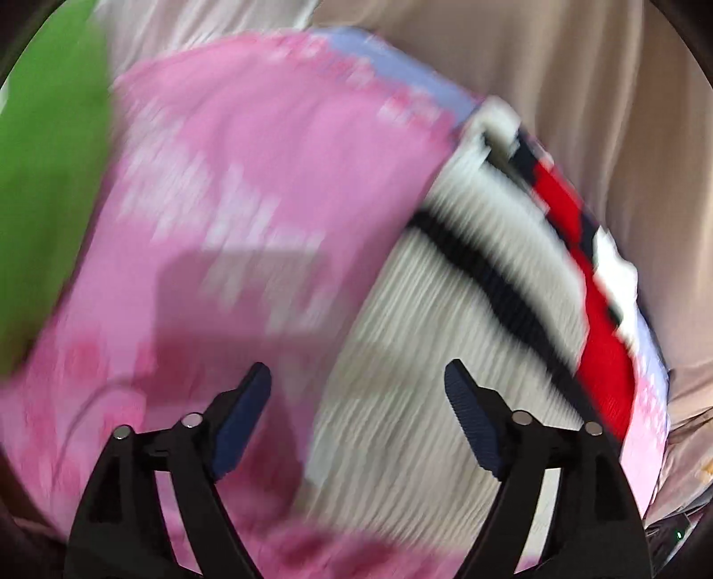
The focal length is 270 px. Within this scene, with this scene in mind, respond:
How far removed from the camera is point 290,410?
0.113 m

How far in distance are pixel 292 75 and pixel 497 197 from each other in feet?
0.837

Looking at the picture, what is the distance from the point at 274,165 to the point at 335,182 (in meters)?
0.043

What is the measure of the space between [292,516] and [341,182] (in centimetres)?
19.9

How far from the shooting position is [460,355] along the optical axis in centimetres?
15.7

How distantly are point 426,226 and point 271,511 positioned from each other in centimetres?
19.4

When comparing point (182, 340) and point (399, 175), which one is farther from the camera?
point (399, 175)

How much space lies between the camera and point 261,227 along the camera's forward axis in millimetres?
144

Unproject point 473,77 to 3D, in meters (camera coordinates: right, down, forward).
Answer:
(0.240, -0.432, 0.393)

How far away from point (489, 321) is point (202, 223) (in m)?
0.193

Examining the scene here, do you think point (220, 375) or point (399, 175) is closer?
point (220, 375)

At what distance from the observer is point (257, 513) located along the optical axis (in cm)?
8.7

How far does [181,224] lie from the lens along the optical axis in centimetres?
12.6

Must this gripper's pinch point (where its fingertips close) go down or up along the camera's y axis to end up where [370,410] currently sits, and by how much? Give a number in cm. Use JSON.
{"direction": "down", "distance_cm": 2.4}

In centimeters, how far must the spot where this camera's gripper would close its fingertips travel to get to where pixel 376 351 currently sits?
1.4

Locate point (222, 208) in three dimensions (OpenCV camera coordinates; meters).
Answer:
(-0.076, -0.047, 0.139)

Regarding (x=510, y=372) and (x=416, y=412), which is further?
(x=510, y=372)

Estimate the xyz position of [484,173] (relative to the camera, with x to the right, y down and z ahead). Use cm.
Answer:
(13.4, -12.1, 24.4)

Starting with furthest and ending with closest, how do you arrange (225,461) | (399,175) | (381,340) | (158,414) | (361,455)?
(399,175), (381,340), (361,455), (158,414), (225,461)

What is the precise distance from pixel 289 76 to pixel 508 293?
0.303 m

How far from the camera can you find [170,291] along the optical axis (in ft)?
0.368

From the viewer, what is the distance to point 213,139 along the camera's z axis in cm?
15.6

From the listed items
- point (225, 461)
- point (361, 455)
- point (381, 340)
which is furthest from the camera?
point (381, 340)

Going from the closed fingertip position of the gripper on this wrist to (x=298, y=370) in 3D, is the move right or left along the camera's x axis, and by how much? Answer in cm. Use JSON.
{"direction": "left", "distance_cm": 2.6}

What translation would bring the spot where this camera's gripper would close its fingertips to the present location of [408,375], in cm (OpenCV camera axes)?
(2.8, 1.1, 0.9)

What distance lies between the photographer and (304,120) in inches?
7.69

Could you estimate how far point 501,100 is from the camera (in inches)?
16.02
